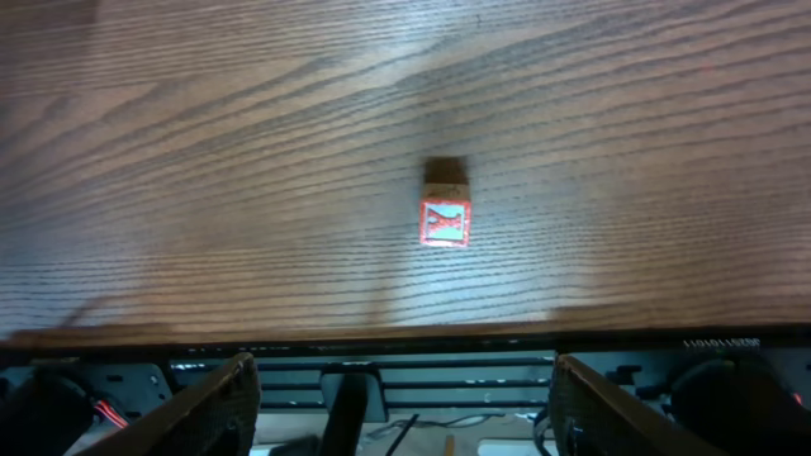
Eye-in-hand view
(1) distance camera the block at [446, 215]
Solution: 24 centimetres
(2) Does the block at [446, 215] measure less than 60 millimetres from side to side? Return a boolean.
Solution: True
